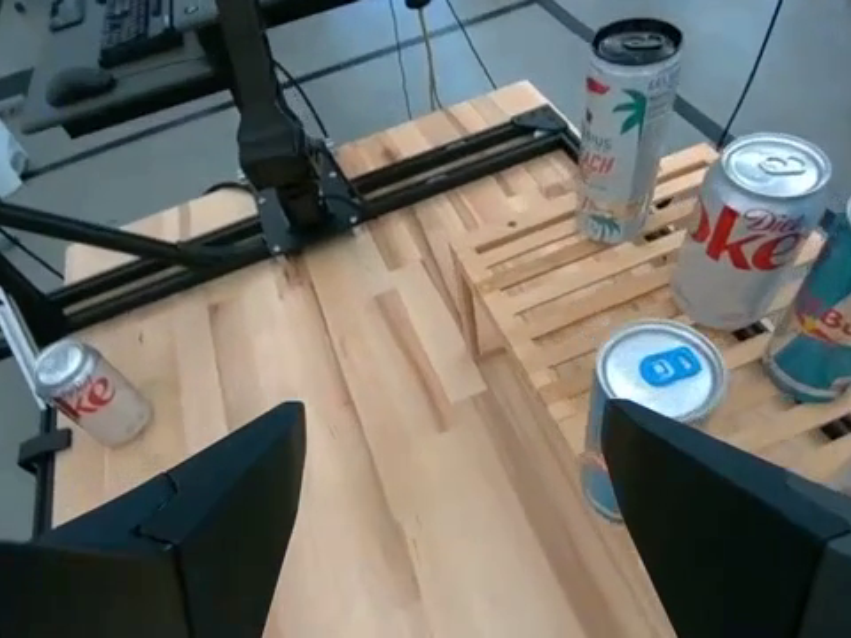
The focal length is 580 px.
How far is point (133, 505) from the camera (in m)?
0.065
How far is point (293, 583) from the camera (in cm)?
51.0
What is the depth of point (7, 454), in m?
1.664
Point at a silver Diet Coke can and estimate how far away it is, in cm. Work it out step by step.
Pixel: (78, 381)
Edges: (45, 350), (132, 437)
Apparent size = sqrt((132 - 45)^2 + (437 - 350)^2) = 123 px
Real size ≈ 12.8 cm
Depth = focal length * real size / apparent size = 580 * 12.8 / 123 = 60.4 cm
